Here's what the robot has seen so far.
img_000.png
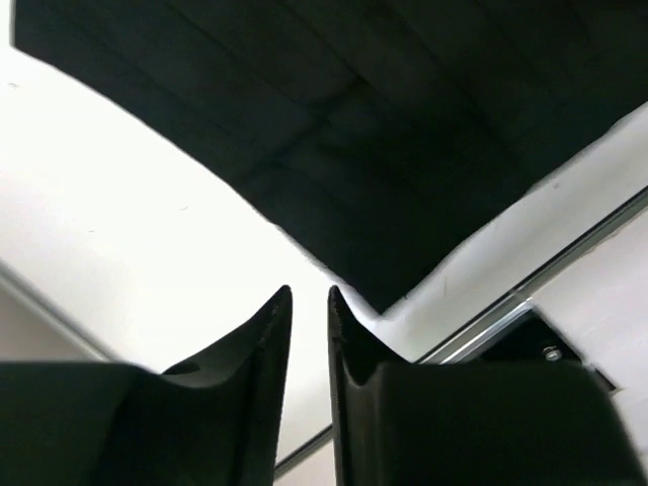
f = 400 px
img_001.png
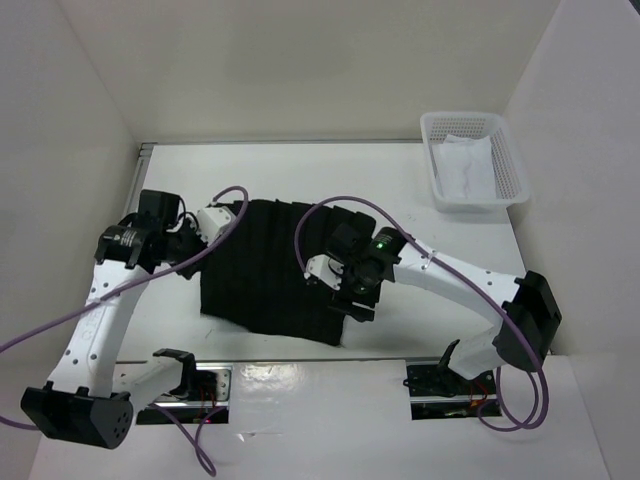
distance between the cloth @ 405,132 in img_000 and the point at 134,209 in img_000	0.24 m
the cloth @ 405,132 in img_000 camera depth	0.30 m
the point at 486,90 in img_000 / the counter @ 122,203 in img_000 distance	0.31 m
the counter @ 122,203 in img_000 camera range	0.35 m
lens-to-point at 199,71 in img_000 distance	0.30 m
